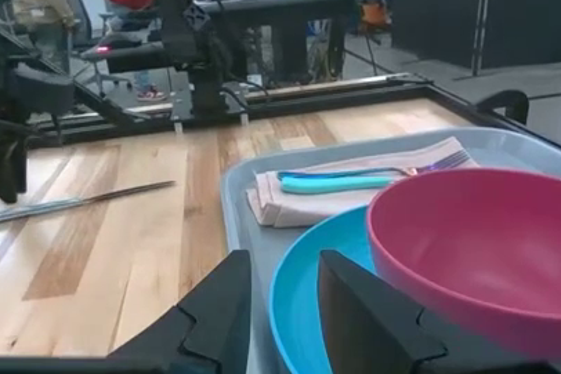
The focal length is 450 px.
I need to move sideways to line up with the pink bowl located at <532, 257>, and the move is 18.2 cm right.
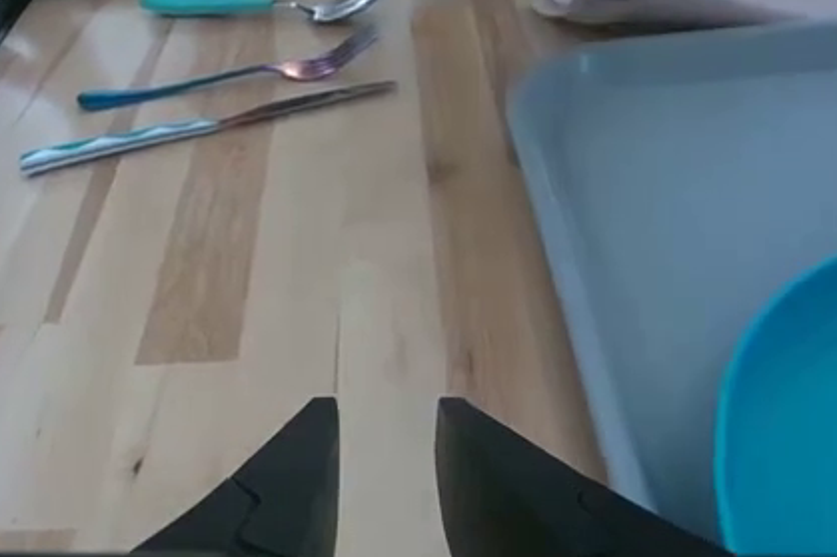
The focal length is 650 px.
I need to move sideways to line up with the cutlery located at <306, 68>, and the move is 2.2 cm left.
